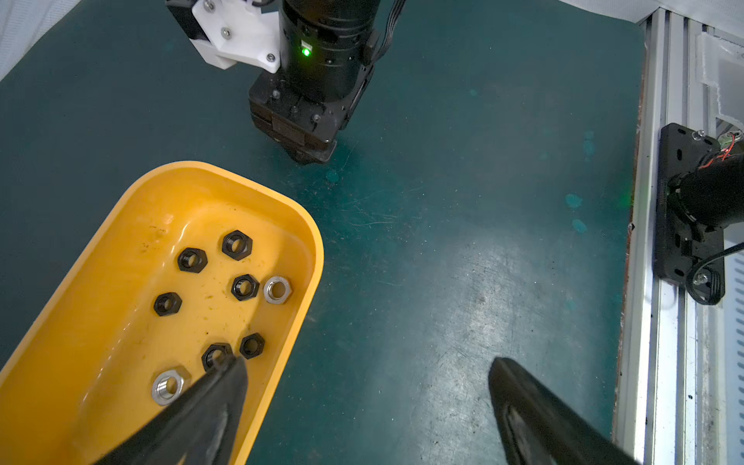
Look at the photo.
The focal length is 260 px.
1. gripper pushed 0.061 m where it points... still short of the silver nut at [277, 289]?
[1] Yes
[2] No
[1]
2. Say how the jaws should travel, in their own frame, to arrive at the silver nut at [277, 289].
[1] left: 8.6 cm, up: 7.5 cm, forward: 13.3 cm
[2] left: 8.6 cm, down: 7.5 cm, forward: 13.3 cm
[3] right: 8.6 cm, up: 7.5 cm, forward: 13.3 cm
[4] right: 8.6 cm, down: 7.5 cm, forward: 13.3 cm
[2]
